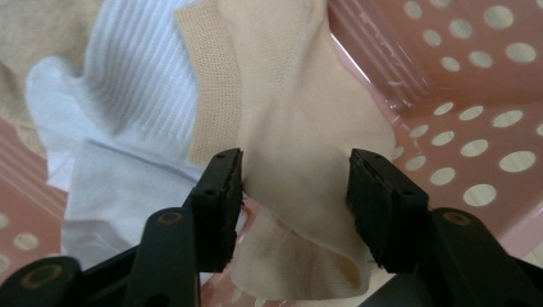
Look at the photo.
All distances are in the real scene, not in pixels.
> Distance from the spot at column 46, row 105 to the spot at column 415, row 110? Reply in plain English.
Going straight from the spot at column 415, row 110 to the spot at column 46, row 105 covers 16.8 centimetres.
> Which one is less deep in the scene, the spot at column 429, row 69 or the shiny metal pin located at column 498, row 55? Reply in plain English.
I can't answer that: there isn't a shiny metal pin in the photo.
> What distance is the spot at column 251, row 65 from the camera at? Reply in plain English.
The spot at column 251, row 65 lies at roughly 10.6 centimetres from the camera.
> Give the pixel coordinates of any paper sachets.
I don't see any paper sachets in this image.
